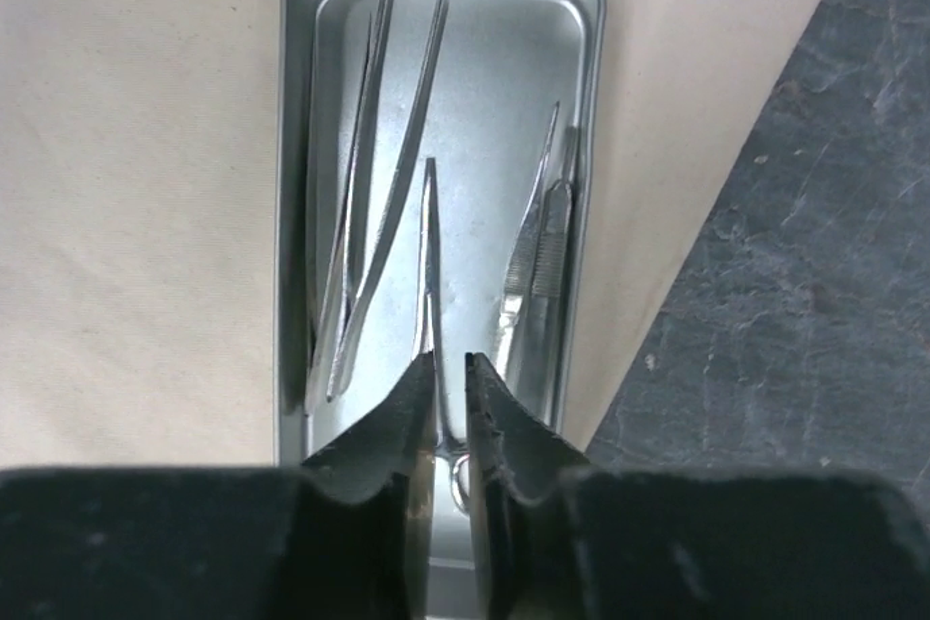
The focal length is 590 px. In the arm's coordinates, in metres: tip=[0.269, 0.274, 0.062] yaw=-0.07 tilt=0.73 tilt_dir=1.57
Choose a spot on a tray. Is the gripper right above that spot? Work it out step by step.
Tray: at (520, 46)
Spot straight below the gripper: (459, 322)
Error right in the image: about 0.019 m
Error up in the image: about 0.089 m
Image right, in the arm's axes = (cos(yaw), sin(yaw)) = (cos(-0.07), sin(-0.07)) = (0.998, -0.070)
Image up, in the arm's axes = (-sin(yaw), cos(yaw)) = (0.070, 0.998)
Move = error right * image right + error up * image up = 0.019 * (0.998, -0.070) + 0.089 * (0.070, 0.998) = (0.025, 0.087) m
New position = tip + move = (0.269, 0.274) + (0.025, 0.087) = (0.294, 0.361) m
Length of the move = sqrt(0.025^2 + 0.087^2) = 0.091 m
Lined up (within 0.02 m)? 0.091 >= 0.02, so no
